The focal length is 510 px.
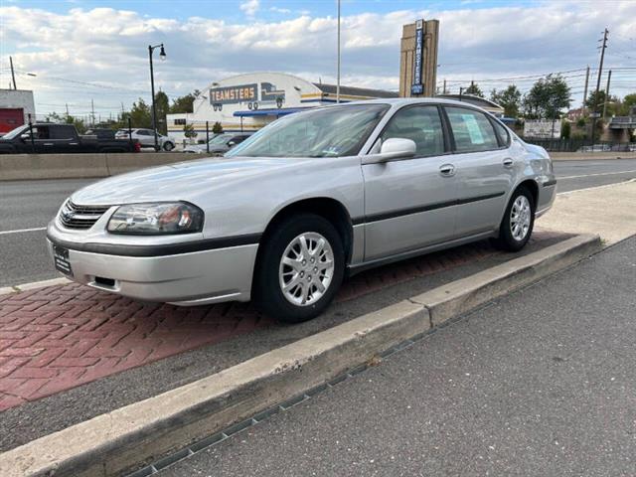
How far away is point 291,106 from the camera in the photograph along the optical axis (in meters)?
53.4

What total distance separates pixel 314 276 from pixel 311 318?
0.30 m

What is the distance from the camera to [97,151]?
61.9 feet

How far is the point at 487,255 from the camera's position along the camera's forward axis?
5.39 meters

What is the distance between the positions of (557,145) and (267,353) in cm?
6005

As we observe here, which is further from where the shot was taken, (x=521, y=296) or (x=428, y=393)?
(x=521, y=296)

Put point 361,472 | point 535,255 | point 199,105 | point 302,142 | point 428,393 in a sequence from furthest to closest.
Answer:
point 199,105 → point 535,255 → point 302,142 → point 428,393 → point 361,472

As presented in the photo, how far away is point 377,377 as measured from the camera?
3018 mm

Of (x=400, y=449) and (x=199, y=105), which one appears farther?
(x=199, y=105)

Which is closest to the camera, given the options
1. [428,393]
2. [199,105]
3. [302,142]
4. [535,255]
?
[428,393]

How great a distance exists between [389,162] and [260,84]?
56132mm

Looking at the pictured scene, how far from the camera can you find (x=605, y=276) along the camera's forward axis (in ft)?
16.6

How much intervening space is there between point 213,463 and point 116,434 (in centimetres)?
43

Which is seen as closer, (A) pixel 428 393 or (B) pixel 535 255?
(A) pixel 428 393

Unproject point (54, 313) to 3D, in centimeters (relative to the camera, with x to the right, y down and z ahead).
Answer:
(-188, 53, 364)

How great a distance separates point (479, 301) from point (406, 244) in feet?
2.47

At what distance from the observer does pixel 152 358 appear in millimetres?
2965

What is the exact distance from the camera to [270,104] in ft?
184

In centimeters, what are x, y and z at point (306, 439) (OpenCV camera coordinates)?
(-5, 96, 243)

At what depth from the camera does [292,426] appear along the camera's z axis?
254 centimetres

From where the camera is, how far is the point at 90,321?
349cm

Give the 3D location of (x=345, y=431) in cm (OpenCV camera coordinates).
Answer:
(13, 94, 249)

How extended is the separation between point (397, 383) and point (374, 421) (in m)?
0.43
